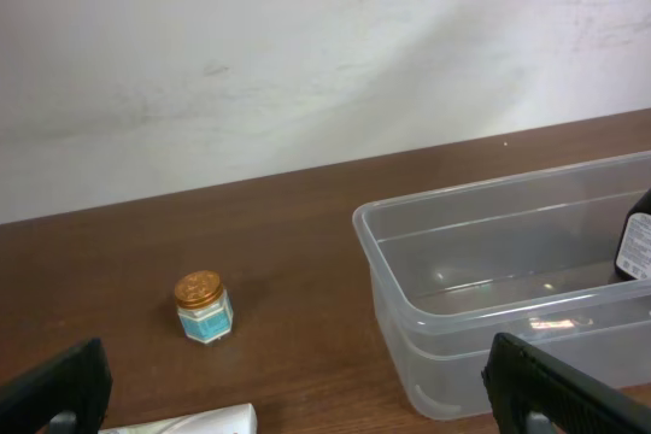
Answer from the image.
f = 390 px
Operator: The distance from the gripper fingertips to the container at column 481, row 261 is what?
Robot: ~29 centimeters
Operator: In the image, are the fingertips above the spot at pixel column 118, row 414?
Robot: yes
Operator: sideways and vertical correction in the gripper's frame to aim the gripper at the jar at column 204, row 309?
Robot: 8 centimeters to the left; 13 centimeters down
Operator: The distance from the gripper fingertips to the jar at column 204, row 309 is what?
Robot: ~24 centimeters
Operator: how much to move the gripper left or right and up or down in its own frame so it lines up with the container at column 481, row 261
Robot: 16 centimeters to the right; 11 centimeters down
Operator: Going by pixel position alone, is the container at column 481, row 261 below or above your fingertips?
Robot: above
